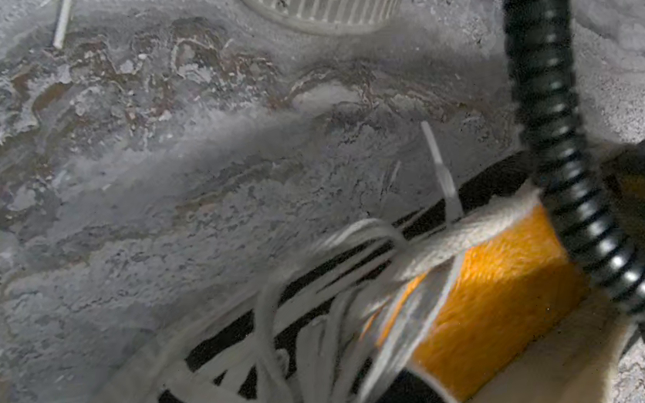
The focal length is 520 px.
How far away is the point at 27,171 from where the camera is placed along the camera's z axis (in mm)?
196

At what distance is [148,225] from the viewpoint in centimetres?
20.0

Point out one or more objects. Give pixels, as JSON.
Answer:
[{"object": "insole", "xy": [489, 304]}]

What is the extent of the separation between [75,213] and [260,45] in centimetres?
9.1

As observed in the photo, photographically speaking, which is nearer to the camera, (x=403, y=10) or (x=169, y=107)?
(x=169, y=107)

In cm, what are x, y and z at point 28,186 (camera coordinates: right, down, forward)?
(-9.5, -0.3, 19.5)

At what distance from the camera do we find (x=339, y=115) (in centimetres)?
22.7

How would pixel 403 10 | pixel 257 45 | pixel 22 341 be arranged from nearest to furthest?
pixel 22 341 < pixel 257 45 < pixel 403 10

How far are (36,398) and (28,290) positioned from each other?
3.3 centimetres

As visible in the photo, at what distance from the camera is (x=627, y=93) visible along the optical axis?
0.880 ft

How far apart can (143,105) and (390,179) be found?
0.097m

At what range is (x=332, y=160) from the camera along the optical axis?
0.724 ft

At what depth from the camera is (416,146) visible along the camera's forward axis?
9.12 inches

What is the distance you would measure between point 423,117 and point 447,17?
0.165 ft

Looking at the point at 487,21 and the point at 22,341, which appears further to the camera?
the point at 487,21

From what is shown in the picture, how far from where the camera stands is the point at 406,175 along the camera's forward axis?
22.7 cm

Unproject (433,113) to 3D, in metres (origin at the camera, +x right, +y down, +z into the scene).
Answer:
(0.052, -0.037, 0.237)

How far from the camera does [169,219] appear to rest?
20.2 centimetres
